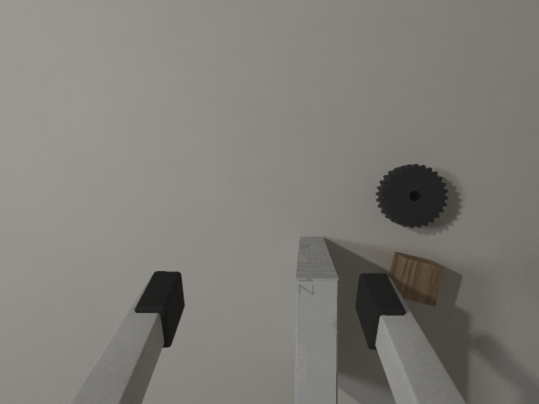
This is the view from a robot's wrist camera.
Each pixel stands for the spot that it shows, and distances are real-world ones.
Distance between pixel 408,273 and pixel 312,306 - 13.2 centimetres
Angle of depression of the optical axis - 84°
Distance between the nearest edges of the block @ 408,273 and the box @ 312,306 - 5.2 centimetres
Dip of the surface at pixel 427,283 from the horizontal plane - 0°
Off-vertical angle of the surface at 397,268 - 0°
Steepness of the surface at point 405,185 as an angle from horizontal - 0°
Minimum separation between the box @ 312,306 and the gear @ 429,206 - 5.1 centimetres
